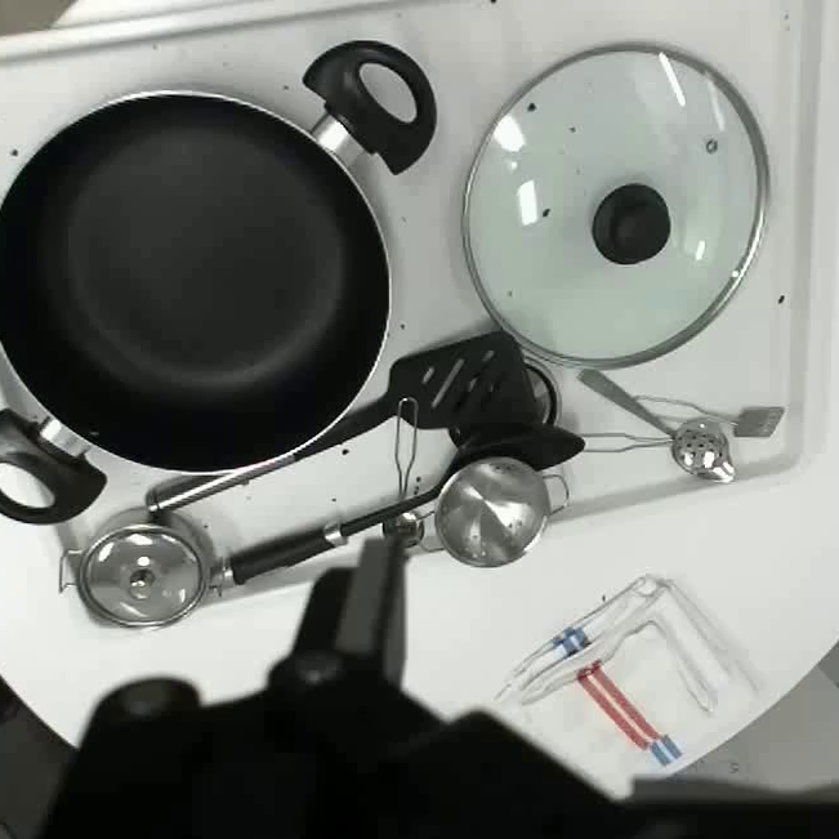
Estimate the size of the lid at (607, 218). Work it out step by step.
Real span ≈ 25.0 cm
Opposite edges: (535, 352), (693, 61)
Apparent span = √((693 - 535)² + (352 - 61)²) = 331 px
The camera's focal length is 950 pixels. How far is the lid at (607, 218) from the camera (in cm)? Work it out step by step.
Depth = focal length · real span / apparent span = 950 · 25.0 / 331 = 71.8 cm
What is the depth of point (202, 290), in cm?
70.0
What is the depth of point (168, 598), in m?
0.760
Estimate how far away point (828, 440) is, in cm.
89.5
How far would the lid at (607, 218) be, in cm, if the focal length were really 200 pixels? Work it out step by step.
Depth = focal length · real span / apparent span = 200 · 25.0 / 331 = 15.1 cm
